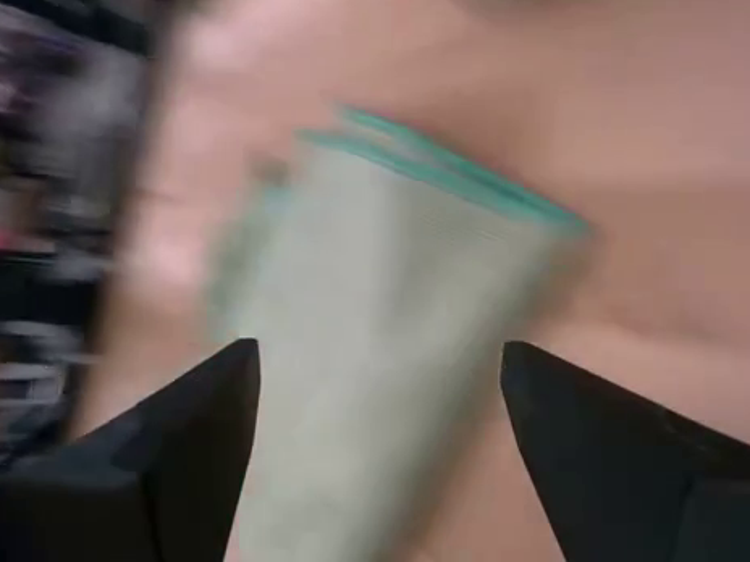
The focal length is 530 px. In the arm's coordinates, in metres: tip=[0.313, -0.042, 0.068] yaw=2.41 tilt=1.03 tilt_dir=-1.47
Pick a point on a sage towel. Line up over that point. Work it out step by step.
Sage towel: at (383, 288)
Going straight down, the gripper lands at: (584, 373)
Gap right in the picture ≈ -0.086 m
Gap up in the picture ≈ 0.041 m
Picture right, in the arm's axes = (cos(yaw), sin(yaw)) = (cos(2.41), sin(2.41)) = (-0.744, 0.668)
Picture up, in the arm's axes = (-sin(yaw), cos(yaw)) = (-0.668, -0.744)
Move = gap right × picture right + gap up × picture up = -0.086 × (-0.744, 0.668) + 0.041 × (-0.668, -0.744) = (0.037, -0.088) m
Target = tip + move = (0.313, -0.042) + (0.037, -0.088) = (0.350, -0.130) m
Distance to move = √(0.037² + (-0.088)²) = 0.095 m
Lined up before the move (within 0.02 m)? 0.095 ≥ 0.02, so no
